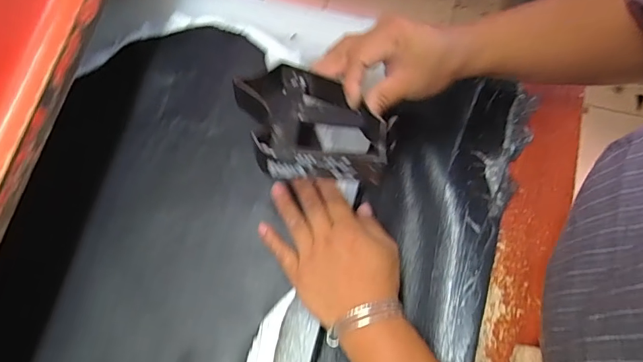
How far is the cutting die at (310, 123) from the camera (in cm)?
37.4
